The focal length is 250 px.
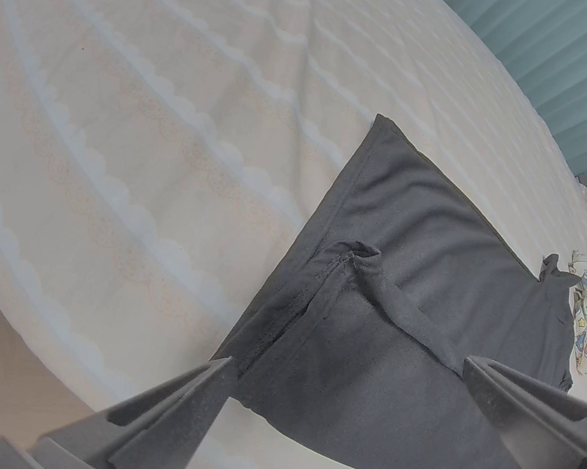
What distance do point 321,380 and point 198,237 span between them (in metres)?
0.119

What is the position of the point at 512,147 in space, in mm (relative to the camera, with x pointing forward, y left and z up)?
(405, -474, 204)

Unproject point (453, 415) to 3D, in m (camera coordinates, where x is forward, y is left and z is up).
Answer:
(0.166, -0.140, -0.169)

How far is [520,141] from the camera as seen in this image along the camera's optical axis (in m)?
0.450

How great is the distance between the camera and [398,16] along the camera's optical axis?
1.284 ft

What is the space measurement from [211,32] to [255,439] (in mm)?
339

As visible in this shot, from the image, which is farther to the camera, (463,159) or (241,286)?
(463,159)

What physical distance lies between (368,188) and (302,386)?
162 mm

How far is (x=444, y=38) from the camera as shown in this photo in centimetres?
46.6

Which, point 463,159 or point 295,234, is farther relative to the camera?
point 463,159

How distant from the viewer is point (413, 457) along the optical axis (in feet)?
0.474

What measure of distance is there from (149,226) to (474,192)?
363mm

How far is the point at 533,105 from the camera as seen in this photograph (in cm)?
91.5

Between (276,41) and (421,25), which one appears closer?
(276,41)

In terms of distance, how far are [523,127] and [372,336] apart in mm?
808

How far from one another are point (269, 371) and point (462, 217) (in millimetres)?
253

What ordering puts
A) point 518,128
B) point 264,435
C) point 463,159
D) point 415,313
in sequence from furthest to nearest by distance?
1. point 518,128
2. point 463,159
3. point 415,313
4. point 264,435

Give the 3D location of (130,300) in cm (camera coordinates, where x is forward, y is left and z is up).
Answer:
(13.3, 9.6, -3.6)

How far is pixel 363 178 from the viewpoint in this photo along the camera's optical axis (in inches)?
8.20

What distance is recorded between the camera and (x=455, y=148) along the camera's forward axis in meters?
0.296

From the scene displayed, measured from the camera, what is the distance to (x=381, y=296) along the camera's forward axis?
6.96 inches

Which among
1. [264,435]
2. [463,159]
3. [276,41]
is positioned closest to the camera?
[264,435]

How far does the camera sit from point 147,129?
0.539ft
